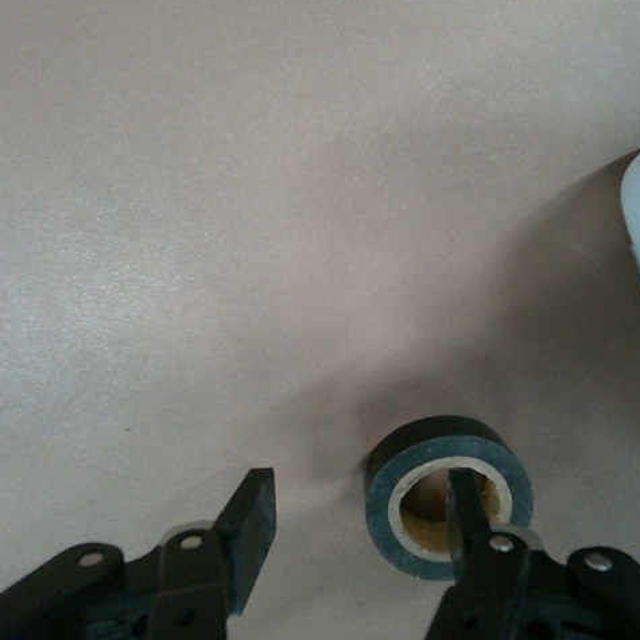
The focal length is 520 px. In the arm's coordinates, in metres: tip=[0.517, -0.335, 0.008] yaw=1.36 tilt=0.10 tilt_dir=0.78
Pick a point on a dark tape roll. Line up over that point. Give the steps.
Dark tape roll: pixel (402, 465)
Going straight down, the gripper lands at: (359, 519)
Gap right in the image ≈ 0.013 m
Gap up in the image ≈ 0.018 m
Image right, in the arm's axes = (cos(yaw), sin(yaw)) = (cos(1.36), sin(1.36)) = (0.209, 0.978)
Image up, in the arm's axes = (-sin(yaw), cos(yaw)) = (-0.978, 0.209)
Move = gap right · image right + gap up · image up = 0.013 · (0.209, 0.978) + 0.018 · (-0.978, 0.209) = (-0.015, 0.016) m
Target = tip + move = (0.517, -0.335) + (-0.015, 0.016) = (0.502, -0.319) m
Distance to move = √((-0.015)² + 0.016²) = 0.022 m
Lined up to begin with (within 0.02 m)? 0.022 ≥ 0.02, so no
